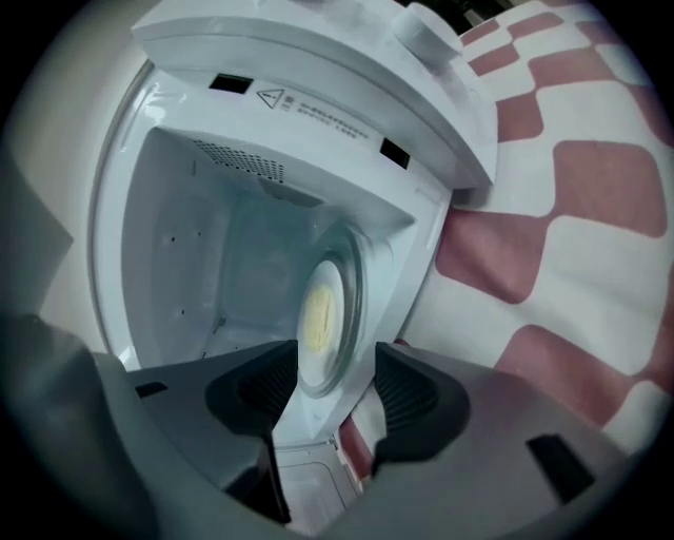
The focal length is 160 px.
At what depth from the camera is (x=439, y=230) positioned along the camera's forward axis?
0.11 m

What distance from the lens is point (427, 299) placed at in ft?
0.43

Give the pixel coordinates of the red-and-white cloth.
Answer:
(569,201)

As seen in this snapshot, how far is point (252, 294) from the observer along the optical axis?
32.1 cm

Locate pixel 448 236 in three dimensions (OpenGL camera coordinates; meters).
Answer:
(0.099, 0.027, -0.125)

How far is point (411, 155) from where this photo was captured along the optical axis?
8.7 centimetres

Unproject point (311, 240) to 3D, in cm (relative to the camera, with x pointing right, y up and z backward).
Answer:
(-5.7, 5.4, -33.1)

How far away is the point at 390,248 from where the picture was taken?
12.5cm

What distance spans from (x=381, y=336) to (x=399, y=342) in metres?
0.04

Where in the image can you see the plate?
(318, 317)

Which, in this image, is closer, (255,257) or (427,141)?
(427,141)

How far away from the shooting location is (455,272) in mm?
114

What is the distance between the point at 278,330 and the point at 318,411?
221 mm

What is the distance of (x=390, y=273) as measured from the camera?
120 mm

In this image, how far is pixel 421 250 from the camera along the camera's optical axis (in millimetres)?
112

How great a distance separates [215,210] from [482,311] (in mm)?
328

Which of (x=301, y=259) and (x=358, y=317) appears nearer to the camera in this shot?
(x=358, y=317)

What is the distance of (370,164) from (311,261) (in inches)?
10.18

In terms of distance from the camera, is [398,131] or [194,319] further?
[194,319]
